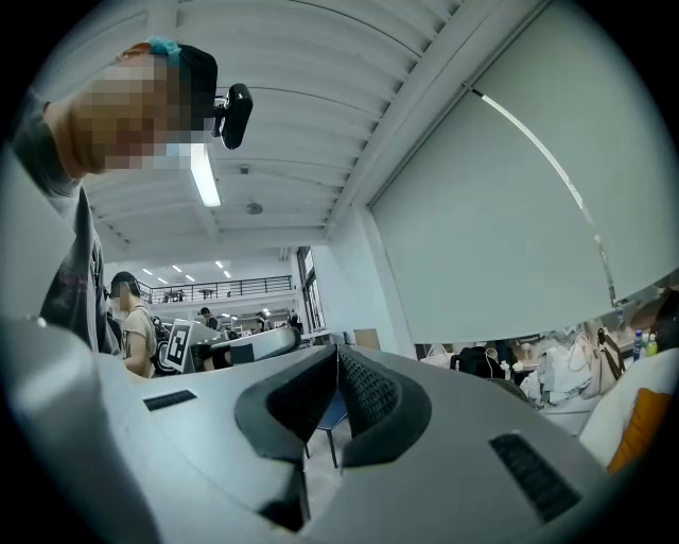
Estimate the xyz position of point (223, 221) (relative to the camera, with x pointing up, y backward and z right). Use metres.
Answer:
(0.691, -1.989, -1.688)

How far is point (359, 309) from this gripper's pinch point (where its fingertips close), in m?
2.140

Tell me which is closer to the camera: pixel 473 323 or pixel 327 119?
pixel 473 323

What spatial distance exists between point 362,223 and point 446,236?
1006 mm

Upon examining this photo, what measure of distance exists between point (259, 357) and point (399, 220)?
175.4cm

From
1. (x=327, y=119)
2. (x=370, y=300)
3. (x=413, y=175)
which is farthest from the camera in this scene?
(x=370, y=300)

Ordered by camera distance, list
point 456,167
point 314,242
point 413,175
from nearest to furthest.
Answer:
point 456,167, point 413,175, point 314,242

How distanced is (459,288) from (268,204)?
234.5 centimetres

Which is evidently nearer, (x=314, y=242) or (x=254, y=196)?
(x=254, y=196)

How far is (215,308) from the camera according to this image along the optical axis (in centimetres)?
415.1

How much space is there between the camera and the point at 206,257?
85.07 inches

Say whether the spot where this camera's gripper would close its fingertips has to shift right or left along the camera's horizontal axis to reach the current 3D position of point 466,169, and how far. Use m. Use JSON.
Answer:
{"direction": "right", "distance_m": 0.957}

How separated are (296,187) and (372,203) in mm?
992

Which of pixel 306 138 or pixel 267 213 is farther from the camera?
pixel 267 213

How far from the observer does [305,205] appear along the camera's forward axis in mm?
2209

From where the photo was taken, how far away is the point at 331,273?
2.948 m

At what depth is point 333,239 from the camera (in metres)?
2.712

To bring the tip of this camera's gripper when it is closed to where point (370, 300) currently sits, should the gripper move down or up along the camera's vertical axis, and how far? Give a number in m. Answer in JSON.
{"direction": "down", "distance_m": 0.323}

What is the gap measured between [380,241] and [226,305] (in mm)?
4811

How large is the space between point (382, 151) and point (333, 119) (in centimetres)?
55.7

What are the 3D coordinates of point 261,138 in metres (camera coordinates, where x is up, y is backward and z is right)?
(1.204, -1.152, -0.717)

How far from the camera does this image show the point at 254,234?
237.0 cm

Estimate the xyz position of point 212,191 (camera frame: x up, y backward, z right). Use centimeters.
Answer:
(68.4, -112.1, -112.1)

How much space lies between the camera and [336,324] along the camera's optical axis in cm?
294.9

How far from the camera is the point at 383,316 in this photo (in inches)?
66.72

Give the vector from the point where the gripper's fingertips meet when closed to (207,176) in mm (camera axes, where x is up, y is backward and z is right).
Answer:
(790, -853, -1047)

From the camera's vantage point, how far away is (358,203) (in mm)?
2035
